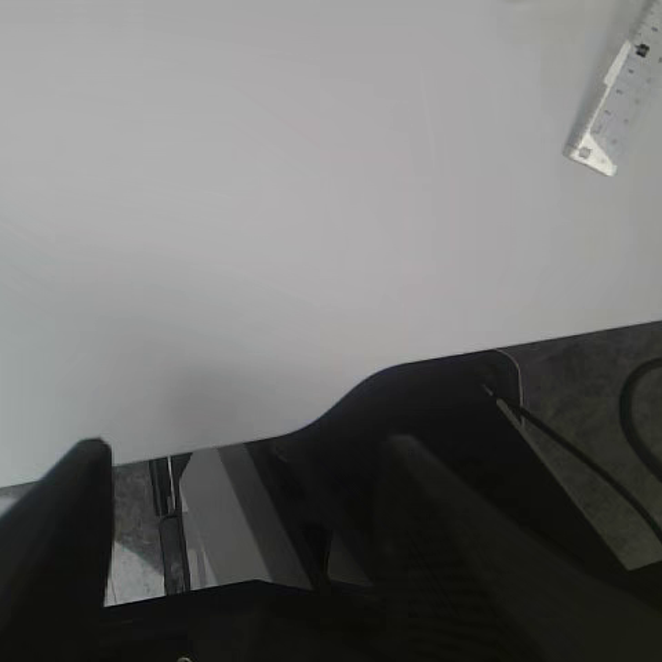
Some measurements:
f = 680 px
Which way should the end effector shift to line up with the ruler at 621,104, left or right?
right
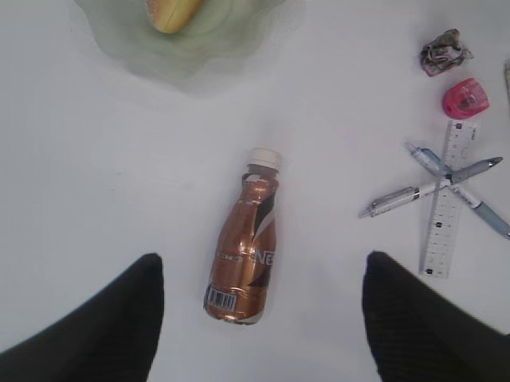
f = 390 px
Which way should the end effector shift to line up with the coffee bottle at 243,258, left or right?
left
